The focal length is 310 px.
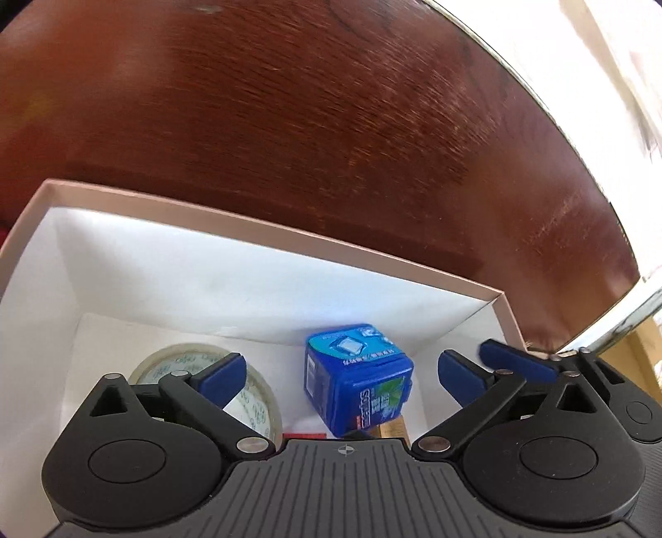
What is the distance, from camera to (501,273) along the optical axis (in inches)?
8.29

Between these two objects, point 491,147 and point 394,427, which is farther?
point 394,427

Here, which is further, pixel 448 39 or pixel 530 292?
pixel 530 292

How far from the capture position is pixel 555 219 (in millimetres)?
175

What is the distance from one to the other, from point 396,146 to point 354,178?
0.023 m

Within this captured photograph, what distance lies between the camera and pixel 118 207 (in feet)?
0.329

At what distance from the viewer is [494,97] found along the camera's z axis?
10.5 cm

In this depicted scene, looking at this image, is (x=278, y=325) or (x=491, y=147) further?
(x=278, y=325)

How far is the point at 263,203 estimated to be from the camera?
0.130m

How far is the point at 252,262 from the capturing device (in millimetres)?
142

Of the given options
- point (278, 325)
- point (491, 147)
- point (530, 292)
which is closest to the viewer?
point (491, 147)

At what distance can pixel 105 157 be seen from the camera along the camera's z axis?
9.1 centimetres

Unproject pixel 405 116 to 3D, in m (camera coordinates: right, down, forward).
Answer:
(0.025, -0.066, 0.109)

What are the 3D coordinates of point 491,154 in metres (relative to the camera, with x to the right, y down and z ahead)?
(0.072, -0.062, 0.129)

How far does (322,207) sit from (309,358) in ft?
0.323

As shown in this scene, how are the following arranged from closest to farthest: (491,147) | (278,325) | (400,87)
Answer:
(400,87) < (491,147) < (278,325)

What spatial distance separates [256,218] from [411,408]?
8.00 inches

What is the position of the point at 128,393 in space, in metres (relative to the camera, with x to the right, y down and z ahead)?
(-0.064, 0.034, 0.072)

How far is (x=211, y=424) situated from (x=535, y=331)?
0.390 metres

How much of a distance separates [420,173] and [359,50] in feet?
0.208

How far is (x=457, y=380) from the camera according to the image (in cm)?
11.4

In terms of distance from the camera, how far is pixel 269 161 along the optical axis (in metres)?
0.115

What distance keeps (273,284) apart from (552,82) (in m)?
0.195
